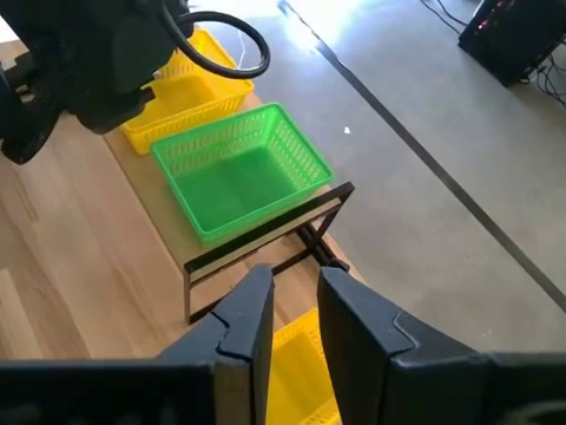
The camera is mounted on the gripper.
Horizontal and vertical move so the jaws point at the yellow basket located at (x=198, y=96)? Answer in cm. Reply in plain English.

Move 9.4 cm left and 2.3 cm up to align with the yellow basket located at (x=198, y=96).

The green basket located at (x=245, y=167) — left of the gripper or not? (Y/N)

Y

How far is it, along the gripper's heading, from the fingertips to the yellow basket located at (x=198, y=96)? Answer in cm. Reply in plain English.

Looks like 42.3 cm.

Distance from the jaw tips to the green basket located at (x=245, y=167) along the approach axis? Answer in cm. Reply in plain English.

Around 34.2 cm to go.

